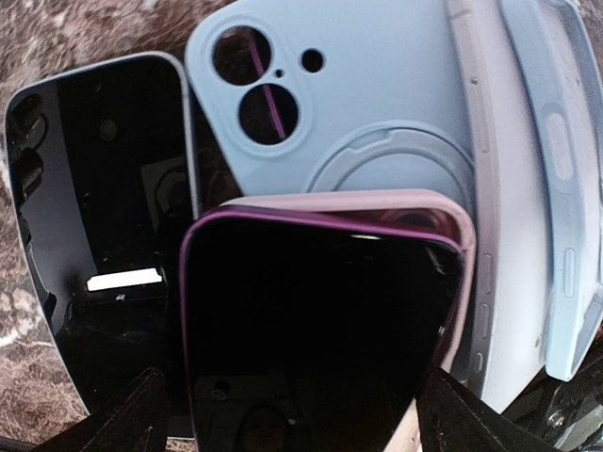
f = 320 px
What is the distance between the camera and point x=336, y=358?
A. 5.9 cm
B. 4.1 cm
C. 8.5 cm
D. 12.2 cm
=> C
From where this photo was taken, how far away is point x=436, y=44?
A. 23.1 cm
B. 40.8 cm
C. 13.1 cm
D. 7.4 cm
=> D
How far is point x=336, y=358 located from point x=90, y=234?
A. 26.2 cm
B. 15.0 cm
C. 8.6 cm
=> C
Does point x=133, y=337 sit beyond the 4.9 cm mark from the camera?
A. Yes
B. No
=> A
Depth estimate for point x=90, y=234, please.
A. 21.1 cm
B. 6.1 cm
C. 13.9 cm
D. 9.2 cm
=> D
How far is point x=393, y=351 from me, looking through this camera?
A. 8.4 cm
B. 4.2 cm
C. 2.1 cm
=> A
